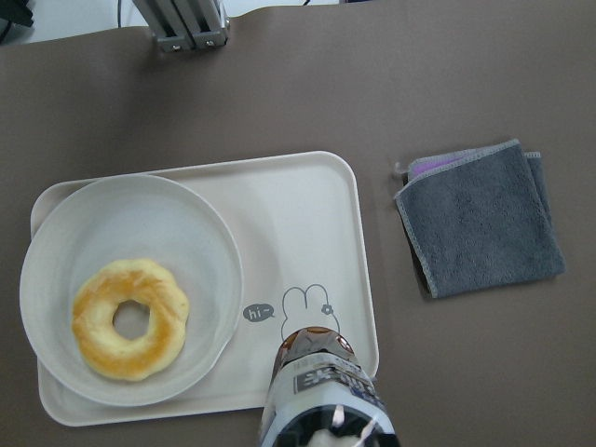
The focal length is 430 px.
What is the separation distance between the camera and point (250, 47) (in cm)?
42.9

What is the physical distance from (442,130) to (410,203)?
0.262 ft

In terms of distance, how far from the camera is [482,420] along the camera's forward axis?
1.255 ft

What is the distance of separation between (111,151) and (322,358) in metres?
0.30

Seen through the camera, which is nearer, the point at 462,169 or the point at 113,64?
the point at 462,169

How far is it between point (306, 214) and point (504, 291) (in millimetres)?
194

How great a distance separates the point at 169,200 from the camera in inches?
15.90

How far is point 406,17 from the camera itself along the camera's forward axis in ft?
1.40

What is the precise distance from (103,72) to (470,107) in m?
0.36

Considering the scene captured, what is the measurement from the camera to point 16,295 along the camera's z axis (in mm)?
411

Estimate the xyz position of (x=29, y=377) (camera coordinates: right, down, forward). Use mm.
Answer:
(-253, 146, 402)

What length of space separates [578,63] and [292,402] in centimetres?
42.0

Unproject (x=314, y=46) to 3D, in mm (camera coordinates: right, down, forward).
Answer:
(15, -175, 427)

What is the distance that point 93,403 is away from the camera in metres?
0.40

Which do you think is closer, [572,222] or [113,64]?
[572,222]

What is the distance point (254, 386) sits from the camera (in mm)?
391

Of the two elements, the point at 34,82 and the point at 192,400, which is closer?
the point at 192,400

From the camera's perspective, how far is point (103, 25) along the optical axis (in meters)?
0.55

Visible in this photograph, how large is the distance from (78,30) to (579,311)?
2.121 ft

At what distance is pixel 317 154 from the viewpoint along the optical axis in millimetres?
408

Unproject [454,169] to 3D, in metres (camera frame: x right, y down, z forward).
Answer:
(0.144, -0.049, 0.399)
